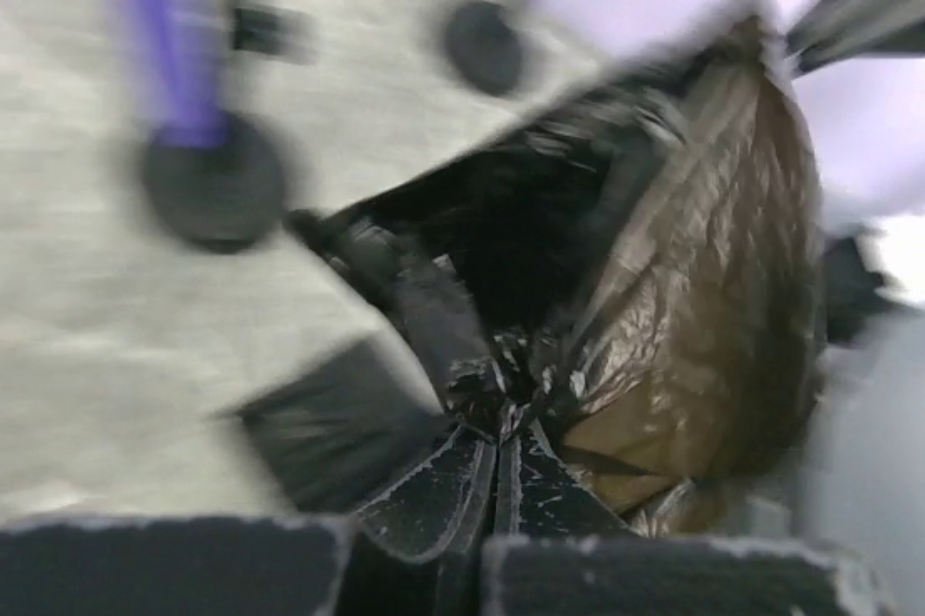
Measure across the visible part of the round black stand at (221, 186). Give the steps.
True size ~ 9.2 cm
Edge pixels: (150, 205), (286, 170)
Size in pixels = sqrt((286 - 150)**2 + (205 - 170)**2) = 140 px
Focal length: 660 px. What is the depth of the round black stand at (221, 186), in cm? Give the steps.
Distance = focal length * true size / size in pixels = 660 * 9.2 / 140 = 43.4 cm
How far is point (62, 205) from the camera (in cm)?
40.0
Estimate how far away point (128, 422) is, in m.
0.372
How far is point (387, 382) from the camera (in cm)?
45.4
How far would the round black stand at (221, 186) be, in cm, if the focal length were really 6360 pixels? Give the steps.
Distance = focal length * true size / size in pixels = 6360 * 9.2 / 140 = 417.9 cm
